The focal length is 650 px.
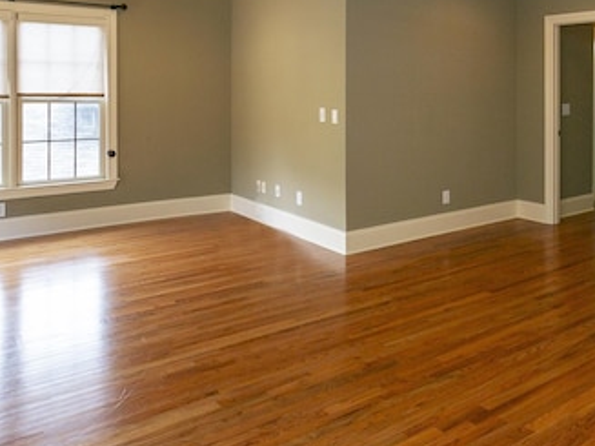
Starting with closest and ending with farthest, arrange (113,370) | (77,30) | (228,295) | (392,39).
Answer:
(113,370)
(228,295)
(392,39)
(77,30)

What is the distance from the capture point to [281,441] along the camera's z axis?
274 cm

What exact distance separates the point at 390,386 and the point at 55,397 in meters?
1.52

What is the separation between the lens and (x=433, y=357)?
3.44m

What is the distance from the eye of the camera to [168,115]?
7204mm

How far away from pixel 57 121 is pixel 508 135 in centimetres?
448

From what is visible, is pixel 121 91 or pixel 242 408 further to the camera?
pixel 121 91

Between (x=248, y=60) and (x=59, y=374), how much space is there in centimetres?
431

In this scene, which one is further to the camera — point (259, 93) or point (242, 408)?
point (259, 93)

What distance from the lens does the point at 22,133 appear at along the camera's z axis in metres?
6.54

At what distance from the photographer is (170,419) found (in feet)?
9.81

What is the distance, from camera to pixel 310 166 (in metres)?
6.09

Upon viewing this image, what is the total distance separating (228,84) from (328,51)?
82.3 inches

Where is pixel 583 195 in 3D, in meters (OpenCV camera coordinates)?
(3.23, -0.30, 7.01)

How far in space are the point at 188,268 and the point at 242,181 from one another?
2.20 m

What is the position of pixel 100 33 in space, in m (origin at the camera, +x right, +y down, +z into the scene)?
(-1.91, -1.88, 6.73)

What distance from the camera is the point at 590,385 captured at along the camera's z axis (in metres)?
2.99

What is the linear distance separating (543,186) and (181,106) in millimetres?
3943

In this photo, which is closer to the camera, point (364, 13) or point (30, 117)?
point (364, 13)

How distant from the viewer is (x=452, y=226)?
20.6 feet

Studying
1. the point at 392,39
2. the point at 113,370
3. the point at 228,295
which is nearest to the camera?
the point at 113,370

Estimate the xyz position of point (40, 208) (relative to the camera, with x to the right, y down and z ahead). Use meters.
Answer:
(-2.39, -0.17, 6.74)

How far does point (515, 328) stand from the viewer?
3.74 metres
